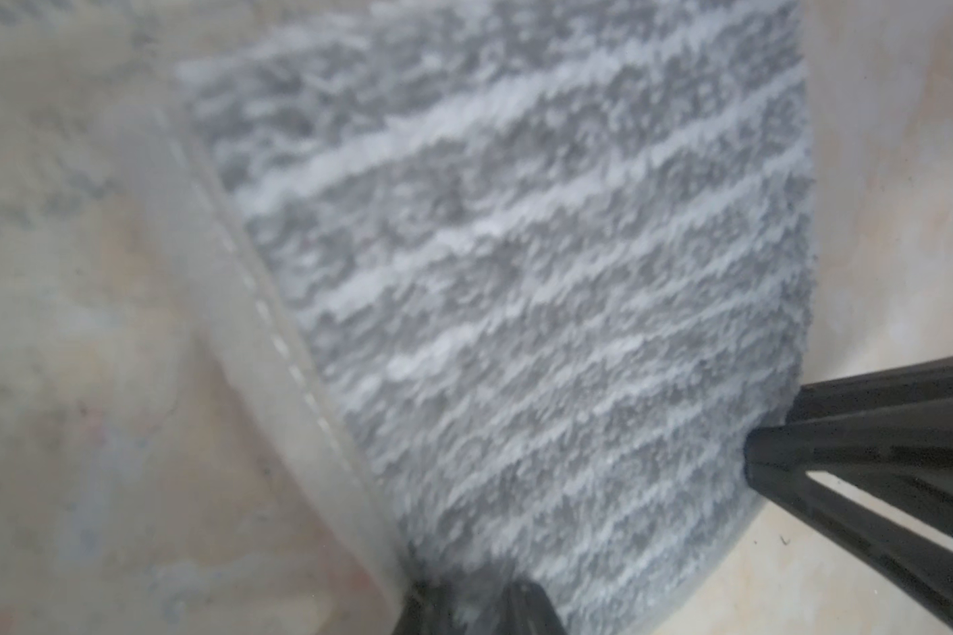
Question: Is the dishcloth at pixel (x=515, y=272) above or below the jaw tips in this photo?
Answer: Above.

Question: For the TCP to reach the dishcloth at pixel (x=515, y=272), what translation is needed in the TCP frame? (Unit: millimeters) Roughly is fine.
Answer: 9 mm right, 63 mm up and 4 mm forward.

